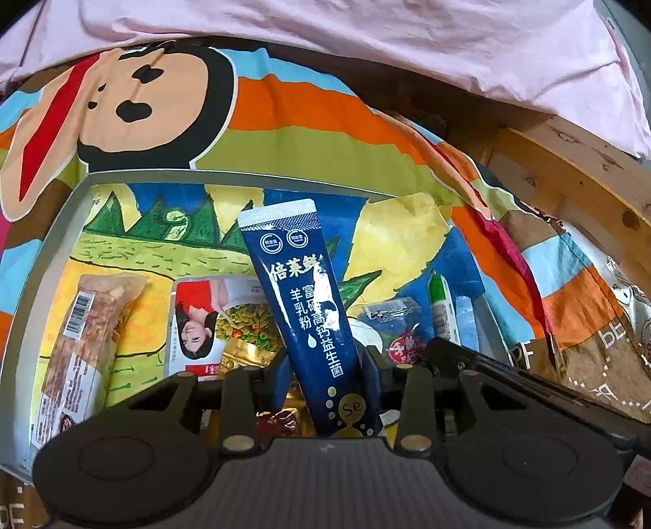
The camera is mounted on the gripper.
Operator: Given the dark blue stick sachet at <305, 309> and the striped cartoon-monkey blanket at <162, 94>, return the one closer to the camera.
A. the striped cartoon-monkey blanket B. the dark blue stick sachet
Robot: B
Operator: Camera-to-pink sheet at <366, 36> range?
A. 950 mm B. 324 mm C. 555 mm D. 1627 mm
Robot: B
Operator: how far past the brown snack bar at <81, 337> is the spot at <513, 217>, depth-wise
A. 206 mm B. 308 mm
Robot: A
Operator: From where this photo was taken, how far away is the gold pouch at <243, 354>?
A. 80 mm B. 168 mm
Robot: B
Operator: Give the depth of the spot at <353, 362> relative to the camera.
A. 107 mm B. 214 mm C. 152 mm D. 76 mm
Robot: C
